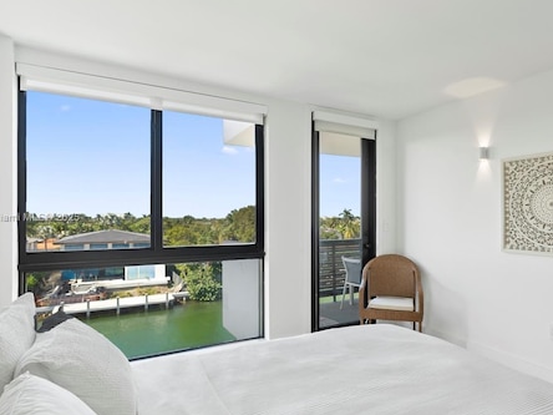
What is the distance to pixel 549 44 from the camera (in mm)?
2391

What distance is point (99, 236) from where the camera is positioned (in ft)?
10.5

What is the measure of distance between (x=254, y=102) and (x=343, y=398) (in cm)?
284

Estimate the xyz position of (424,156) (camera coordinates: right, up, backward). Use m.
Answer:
(1.63, 0.56, -4.02)

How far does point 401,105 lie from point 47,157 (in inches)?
125

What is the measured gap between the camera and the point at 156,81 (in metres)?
3.25

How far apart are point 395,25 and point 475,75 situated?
1148mm

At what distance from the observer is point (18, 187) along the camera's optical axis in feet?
9.74

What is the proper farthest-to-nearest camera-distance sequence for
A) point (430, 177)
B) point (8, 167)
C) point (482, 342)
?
point (430, 177) → point (482, 342) → point (8, 167)

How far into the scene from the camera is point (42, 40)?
273 centimetres

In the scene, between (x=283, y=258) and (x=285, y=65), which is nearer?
(x=285, y=65)

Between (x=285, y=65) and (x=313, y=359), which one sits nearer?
(x=313, y=359)

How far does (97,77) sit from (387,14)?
2162 millimetres

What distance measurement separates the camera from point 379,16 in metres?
2.19

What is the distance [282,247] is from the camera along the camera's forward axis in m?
3.74

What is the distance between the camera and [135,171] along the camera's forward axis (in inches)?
131

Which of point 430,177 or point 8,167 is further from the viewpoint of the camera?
point 430,177

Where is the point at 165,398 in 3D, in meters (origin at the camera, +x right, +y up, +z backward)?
(-0.42, -0.74, -1.51)

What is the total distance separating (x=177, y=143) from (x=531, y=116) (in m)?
3.03

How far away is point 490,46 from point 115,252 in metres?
3.18

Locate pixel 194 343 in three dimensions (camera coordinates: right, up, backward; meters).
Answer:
(-0.74, -1.26, -3.59)

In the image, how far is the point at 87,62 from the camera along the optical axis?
3027 millimetres

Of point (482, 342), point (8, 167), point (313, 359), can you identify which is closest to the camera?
point (313, 359)
